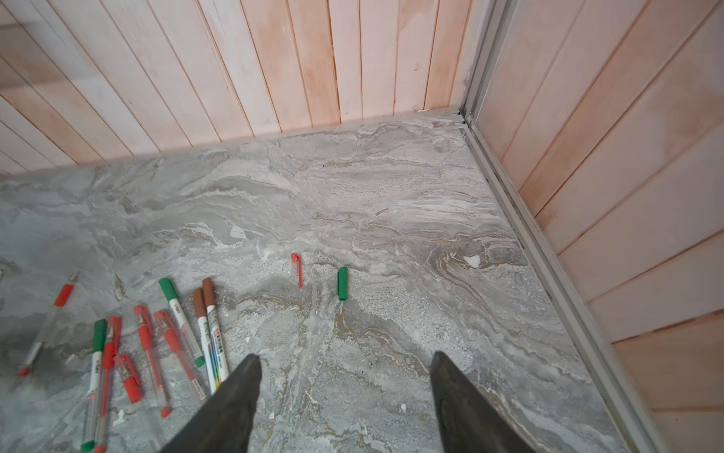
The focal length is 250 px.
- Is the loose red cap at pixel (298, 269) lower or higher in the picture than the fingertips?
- Higher.
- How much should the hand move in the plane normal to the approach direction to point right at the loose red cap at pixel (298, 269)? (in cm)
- Left 6.4 centimetres / down 13.4 centimetres.
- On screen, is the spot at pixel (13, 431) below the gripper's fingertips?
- Yes.
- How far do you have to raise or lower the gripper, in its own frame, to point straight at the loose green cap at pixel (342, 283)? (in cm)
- Down 13.3 centimetres.
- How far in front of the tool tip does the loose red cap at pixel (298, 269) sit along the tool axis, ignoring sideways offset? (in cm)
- 23.8 centimetres.
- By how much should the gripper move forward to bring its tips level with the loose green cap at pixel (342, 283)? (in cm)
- 20.6 centimetres.
